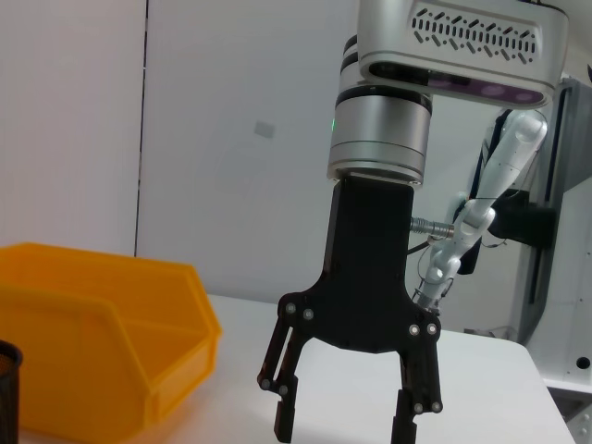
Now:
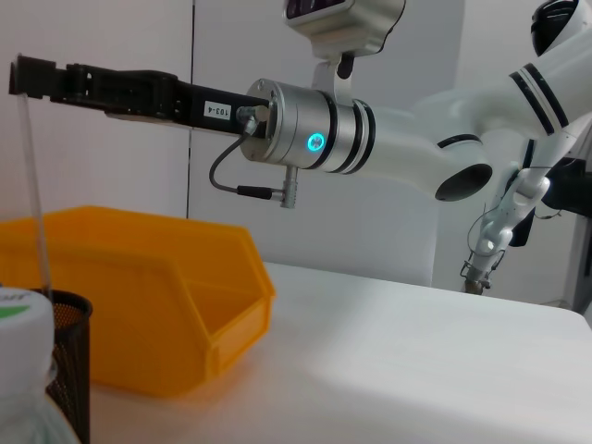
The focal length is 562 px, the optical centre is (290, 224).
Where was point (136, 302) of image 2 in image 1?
[72, 346]
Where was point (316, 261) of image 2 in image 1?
[267, 294]
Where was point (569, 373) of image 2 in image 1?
[510, 408]
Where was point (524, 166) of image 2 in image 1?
[470, 196]
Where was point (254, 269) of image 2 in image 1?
[200, 308]
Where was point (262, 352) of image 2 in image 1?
[207, 393]
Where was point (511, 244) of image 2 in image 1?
[459, 272]
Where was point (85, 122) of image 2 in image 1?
[27, 155]
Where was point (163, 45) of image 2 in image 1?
[112, 77]
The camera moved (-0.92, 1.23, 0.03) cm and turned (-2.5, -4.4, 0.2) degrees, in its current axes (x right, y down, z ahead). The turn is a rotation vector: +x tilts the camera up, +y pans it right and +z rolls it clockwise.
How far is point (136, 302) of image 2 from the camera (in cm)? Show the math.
In image 1: (72, 346)
Lens distortion: small
Without the rotation = (72, 346) rotated by (2.5, 4.4, -0.2) degrees = (122, 318)
Disparity in y = 318 − 302 = 16 px
Pixels from centre = 318 − 224 = 94 px
Depth = (focal length × move down − pixels from centre × move ahead) / disparity = (562 × 1.23 − 94 × 0.03) / 16 = (691.26 − 2.82) / 16 = 688.44 / 16 = 43.0 cm
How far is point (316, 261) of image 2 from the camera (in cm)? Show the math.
In image 1: (267, 294)
Lens distortion: small
Without the rotation = (267, 294) rotated by (2.5, 4.4, -0.2) degrees = (310, 269)
Disparity in y = 269 − 261 = 8 px, too small to triangulate
Depth by eye ≈ 88.4 cm
